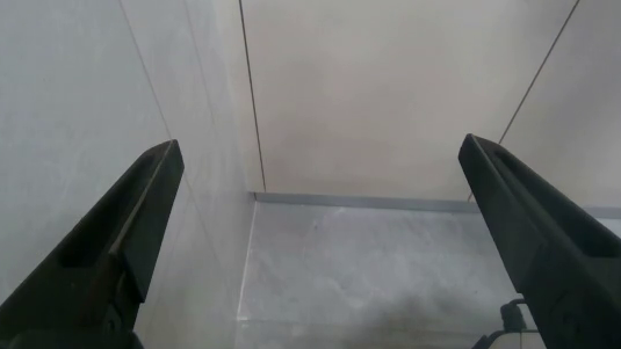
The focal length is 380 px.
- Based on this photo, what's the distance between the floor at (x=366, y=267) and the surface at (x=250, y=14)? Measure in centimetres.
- 51.2 centimeters
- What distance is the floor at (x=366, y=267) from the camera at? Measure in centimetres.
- 74.2 centimeters
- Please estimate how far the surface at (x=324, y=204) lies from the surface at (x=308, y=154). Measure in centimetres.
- 21.5 centimeters
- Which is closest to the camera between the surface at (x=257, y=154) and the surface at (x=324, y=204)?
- the surface at (x=257, y=154)
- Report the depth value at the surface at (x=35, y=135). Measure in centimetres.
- 16.3 centimeters
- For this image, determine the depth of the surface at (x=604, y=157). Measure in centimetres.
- 64.4 centimeters
